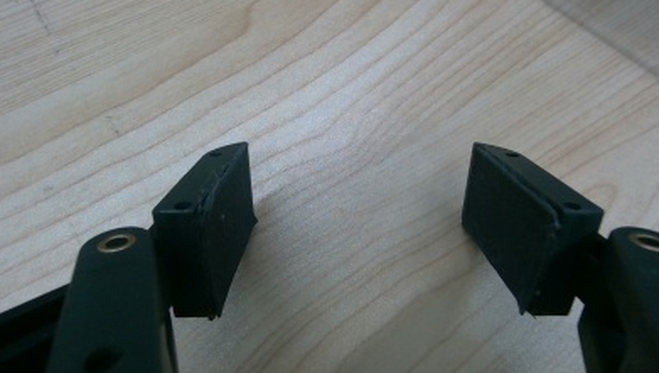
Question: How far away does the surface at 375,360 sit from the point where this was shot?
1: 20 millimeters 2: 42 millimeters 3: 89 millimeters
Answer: 3

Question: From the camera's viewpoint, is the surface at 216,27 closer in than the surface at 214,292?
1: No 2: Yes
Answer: 1

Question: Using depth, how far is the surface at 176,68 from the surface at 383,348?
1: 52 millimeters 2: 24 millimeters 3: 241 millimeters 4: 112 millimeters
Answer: 4

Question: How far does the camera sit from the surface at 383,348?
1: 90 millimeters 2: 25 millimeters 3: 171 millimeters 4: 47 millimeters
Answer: 1

